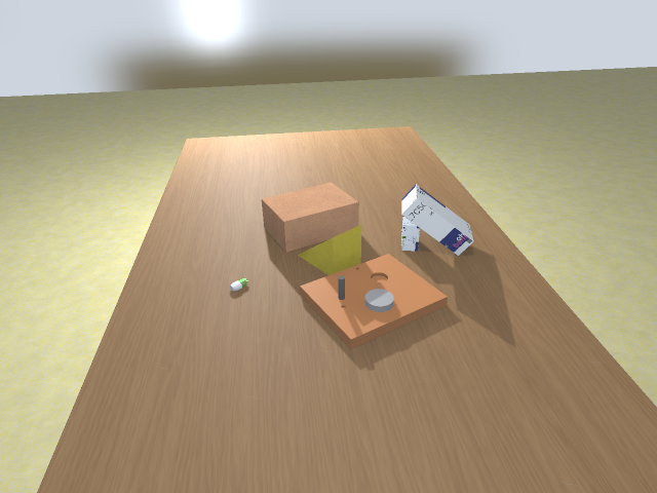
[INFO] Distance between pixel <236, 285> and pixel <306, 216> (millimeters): 202 millimetres
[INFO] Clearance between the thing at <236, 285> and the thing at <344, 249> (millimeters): 129 millimetres
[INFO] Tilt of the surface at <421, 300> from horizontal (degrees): 0 deg
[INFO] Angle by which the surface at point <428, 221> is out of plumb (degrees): 0 deg
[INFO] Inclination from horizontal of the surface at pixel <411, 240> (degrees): 90 deg
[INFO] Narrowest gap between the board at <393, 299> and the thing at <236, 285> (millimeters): 103 millimetres
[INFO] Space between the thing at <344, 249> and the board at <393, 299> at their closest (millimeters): 9 millimetres
